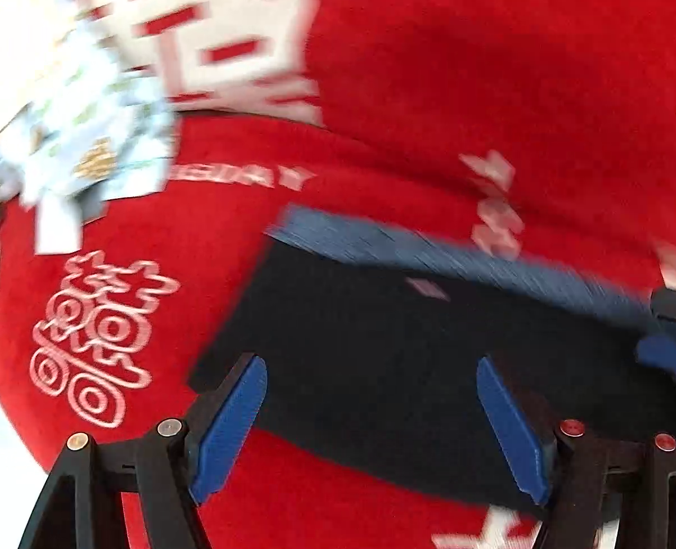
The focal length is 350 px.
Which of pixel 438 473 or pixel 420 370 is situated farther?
pixel 420 370

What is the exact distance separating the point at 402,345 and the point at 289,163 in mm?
207

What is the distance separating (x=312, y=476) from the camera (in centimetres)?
20.4

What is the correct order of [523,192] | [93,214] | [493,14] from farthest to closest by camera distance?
1. [93,214]
2. [523,192]
3. [493,14]

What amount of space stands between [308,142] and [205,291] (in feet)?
0.57

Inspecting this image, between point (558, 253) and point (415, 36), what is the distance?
0.695ft

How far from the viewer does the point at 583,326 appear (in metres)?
0.22

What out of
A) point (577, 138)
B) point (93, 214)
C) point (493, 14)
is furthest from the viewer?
point (93, 214)

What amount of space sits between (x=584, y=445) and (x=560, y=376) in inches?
6.94

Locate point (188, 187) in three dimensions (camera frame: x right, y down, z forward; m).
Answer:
(-0.155, -0.088, 0.328)

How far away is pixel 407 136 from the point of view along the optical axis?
279mm

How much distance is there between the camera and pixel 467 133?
251mm

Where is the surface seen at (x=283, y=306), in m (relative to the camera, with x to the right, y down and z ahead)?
(-0.043, 0.025, 0.269)

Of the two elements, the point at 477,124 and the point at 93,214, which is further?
the point at 93,214

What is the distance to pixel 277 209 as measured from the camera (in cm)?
31.0

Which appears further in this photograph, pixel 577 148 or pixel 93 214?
pixel 93 214

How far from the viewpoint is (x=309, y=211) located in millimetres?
304

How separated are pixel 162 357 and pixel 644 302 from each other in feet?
1.37

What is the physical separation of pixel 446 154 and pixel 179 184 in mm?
265

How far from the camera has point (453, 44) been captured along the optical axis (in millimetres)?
197

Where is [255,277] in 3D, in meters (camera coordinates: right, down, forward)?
(-0.068, 0.003, 0.285)

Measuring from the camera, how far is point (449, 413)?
8.19 inches

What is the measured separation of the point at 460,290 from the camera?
0.25 m
